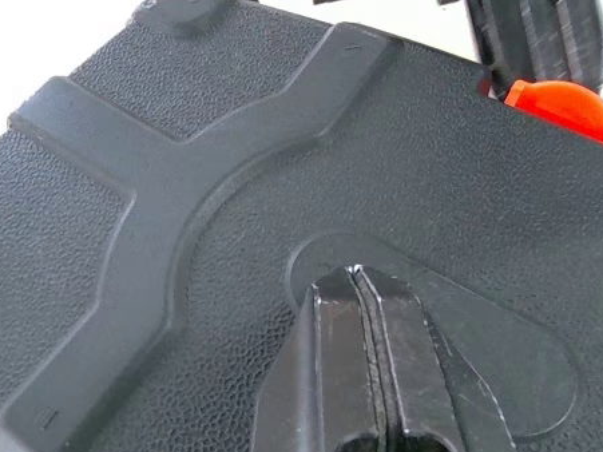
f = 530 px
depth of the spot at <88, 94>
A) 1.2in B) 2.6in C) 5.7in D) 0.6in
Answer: C
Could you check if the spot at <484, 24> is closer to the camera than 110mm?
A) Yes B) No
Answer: B
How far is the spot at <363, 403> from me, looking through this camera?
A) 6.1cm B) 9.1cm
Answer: A
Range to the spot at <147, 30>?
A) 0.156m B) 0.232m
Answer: A
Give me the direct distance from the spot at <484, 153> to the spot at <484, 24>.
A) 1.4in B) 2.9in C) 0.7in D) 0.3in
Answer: A
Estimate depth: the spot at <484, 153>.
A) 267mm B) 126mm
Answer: B
